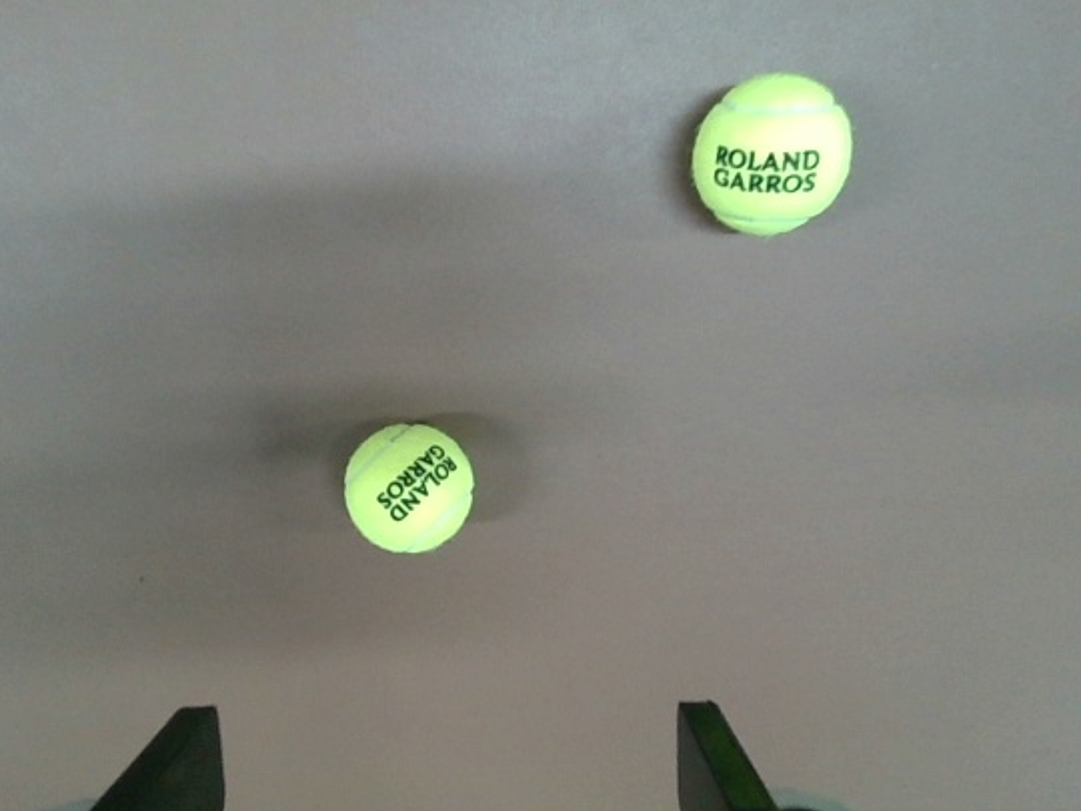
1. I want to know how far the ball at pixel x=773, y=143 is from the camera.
12.7 inches
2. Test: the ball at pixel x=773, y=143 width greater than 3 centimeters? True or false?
true
